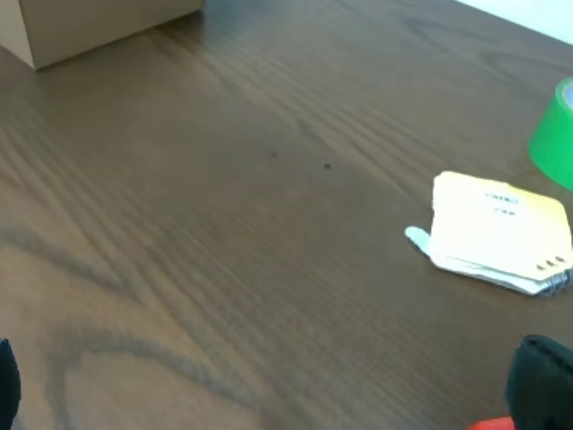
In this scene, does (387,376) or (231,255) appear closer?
(387,376)

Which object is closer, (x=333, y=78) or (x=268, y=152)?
(x=268, y=152)

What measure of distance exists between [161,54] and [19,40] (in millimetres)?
115

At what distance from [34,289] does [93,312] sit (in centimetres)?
3.6

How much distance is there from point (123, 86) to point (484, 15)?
1.376ft

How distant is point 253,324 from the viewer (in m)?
0.27

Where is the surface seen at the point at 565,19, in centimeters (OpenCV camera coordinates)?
(29.7, -20.8, 55.3)

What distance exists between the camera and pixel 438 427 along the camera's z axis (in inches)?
9.67

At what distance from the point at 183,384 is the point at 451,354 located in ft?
0.45

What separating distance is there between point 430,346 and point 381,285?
0.138ft

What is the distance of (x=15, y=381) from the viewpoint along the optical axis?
96mm

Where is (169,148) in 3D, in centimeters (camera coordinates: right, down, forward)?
(-8.3, -4.7, 35.8)

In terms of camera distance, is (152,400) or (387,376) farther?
(387,376)

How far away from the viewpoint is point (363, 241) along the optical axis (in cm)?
32.0

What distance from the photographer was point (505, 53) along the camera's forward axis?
0.52 meters

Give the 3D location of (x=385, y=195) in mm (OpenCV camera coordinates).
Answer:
(67, -14, 352)

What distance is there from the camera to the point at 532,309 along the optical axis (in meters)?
0.30

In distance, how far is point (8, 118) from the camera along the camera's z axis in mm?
361

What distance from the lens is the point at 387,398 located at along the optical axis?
0.827 feet

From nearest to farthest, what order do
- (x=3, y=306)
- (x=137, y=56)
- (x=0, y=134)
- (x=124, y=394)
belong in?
(x=124, y=394)
(x=3, y=306)
(x=0, y=134)
(x=137, y=56)

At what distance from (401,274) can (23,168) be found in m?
0.25

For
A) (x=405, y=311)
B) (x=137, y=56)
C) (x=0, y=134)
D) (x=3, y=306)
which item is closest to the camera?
(x=3, y=306)

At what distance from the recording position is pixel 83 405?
0.755 ft
